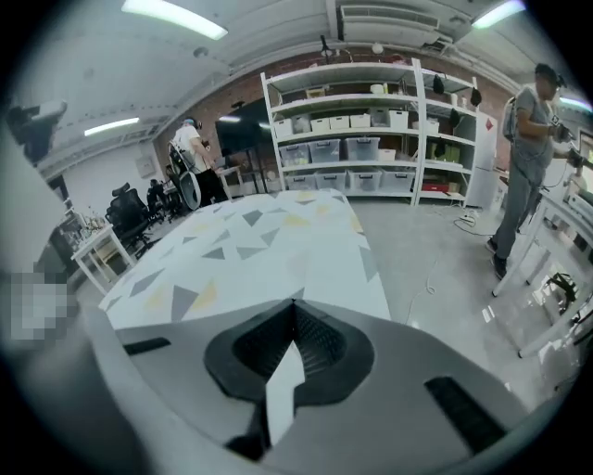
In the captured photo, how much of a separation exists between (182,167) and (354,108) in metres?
2.551

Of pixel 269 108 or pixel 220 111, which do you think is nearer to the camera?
pixel 269 108

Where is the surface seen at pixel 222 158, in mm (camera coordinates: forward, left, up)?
(2481, 1498, 1514)

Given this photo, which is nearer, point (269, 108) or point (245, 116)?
point (269, 108)

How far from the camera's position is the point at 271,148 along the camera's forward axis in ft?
7.937

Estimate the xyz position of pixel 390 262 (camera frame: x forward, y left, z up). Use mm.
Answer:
(1026, -783, -247)

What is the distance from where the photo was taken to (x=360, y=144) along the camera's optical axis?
1486mm

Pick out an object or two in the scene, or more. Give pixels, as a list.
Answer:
- tablecloth [250,246]

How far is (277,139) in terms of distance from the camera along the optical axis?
5.771ft

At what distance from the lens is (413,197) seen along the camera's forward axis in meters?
1.620

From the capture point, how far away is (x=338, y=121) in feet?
4.674

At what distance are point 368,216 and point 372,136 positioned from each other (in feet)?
3.891

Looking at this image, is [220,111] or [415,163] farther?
[220,111]

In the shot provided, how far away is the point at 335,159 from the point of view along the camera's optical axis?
1.733m

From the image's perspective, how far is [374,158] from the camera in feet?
5.102

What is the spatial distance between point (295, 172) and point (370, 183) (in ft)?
3.643

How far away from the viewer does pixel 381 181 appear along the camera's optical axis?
1653mm

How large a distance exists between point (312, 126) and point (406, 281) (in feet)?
6.447
